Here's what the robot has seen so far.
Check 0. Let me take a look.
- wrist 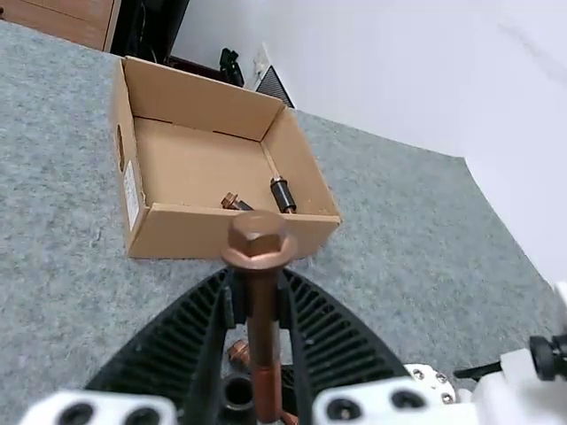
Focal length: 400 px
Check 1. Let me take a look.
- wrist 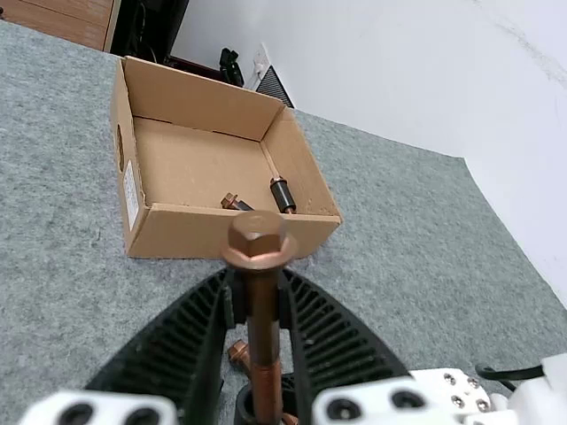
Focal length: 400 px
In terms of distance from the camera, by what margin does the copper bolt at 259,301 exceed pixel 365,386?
4.2 cm
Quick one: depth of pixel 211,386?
9.4 cm
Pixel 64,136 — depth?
39.3 cm
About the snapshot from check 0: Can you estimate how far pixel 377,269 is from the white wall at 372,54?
66.3 cm
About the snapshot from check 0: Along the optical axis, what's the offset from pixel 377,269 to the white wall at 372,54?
49.1 cm
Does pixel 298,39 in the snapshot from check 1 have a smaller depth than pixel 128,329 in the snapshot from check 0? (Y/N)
N
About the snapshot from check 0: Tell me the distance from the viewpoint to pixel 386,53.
91.6 cm
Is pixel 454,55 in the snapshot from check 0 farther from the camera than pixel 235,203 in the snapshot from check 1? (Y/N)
Y
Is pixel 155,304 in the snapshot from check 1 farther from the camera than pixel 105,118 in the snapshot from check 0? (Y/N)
N
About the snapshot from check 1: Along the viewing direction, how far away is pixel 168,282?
33.3 cm
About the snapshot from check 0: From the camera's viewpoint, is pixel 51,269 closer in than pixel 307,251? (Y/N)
Y
